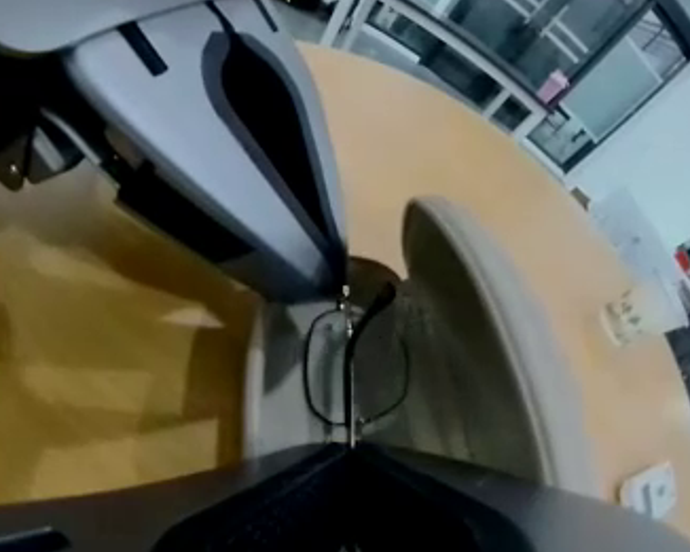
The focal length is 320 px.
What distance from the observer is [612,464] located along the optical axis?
0.208 metres

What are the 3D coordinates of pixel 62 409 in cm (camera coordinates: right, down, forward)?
(-10.7, 4.9, 9.2)

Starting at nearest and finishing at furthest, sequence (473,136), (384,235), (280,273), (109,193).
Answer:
1. (280,273)
2. (109,193)
3. (384,235)
4. (473,136)

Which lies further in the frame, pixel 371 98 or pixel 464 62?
pixel 464 62

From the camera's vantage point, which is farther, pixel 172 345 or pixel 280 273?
pixel 172 345

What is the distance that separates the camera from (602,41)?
104.97 inches

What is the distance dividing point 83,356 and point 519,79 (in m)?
1.904

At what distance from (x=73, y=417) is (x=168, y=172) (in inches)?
4.02

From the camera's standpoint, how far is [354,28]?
193.2cm

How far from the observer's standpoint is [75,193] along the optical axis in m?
0.136

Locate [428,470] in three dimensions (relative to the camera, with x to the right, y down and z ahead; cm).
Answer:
(2.5, 5.7, 8.3)

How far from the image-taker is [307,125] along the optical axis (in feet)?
0.369

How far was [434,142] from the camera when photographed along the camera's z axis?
0.343 meters

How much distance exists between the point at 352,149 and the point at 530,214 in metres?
0.255

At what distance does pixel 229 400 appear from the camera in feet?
0.400

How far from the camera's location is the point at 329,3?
313.4 cm

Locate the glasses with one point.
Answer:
(356, 366)

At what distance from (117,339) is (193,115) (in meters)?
0.098
